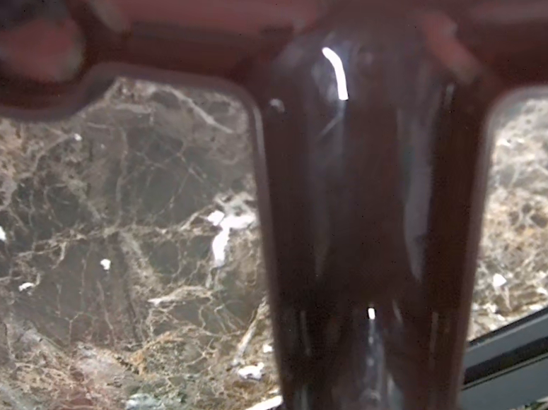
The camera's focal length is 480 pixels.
How much distance separates the camera from the spot at pixel column 176, row 90?

12.8 cm

Need to know the nearer one: the spot at pixel column 247, row 322 or the spot at pixel column 220, row 406.

The spot at pixel column 247, row 322

Depth of the spot at pixel column 232, row 325 from the viewer?

18.5 cm

Find the real distance, not the image one, between the spot at pixel column 220, row 406 and the spot at pixel column 247, row 322.

5.8 cm

Along the viewing direction, how far away is the spot at pixel column 85, row 294?

19.4 cm

Say the depth of the spot at pixel column 81, row 313.

20.2 cm

